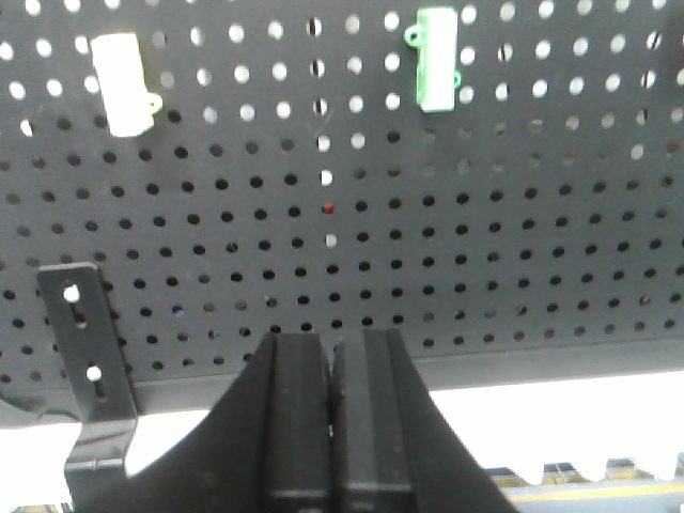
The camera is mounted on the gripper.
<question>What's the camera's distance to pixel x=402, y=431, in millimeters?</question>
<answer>78 mm</answer>
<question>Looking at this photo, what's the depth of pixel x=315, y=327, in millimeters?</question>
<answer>281 mm</answer>
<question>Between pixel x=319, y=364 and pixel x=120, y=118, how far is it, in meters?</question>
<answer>0.16 m</answer>
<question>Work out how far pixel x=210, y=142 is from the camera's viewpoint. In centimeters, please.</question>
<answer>24 cm</answer>
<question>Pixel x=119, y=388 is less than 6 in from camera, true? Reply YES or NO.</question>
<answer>NO</answer>
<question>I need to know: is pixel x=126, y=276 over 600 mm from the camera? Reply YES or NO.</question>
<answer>NO</answer>
